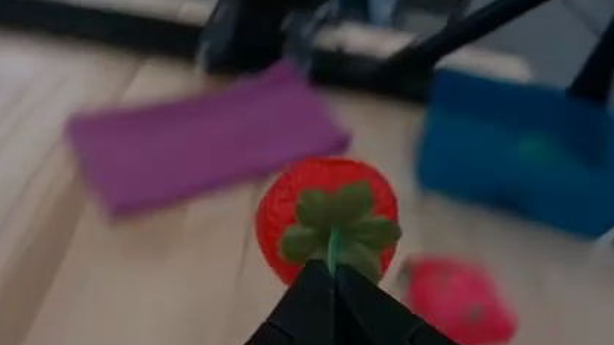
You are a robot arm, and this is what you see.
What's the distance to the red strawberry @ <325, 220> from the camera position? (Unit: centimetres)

about 12.7 cm

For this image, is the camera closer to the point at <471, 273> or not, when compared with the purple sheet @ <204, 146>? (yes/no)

yes

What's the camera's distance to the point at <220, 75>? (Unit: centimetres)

about 50.9 cm

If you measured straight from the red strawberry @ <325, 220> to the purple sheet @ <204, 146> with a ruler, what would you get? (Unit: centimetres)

about 29.5 cm

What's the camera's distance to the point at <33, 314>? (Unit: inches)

about 10.4 in

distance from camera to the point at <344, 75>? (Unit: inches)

about 20.8 in

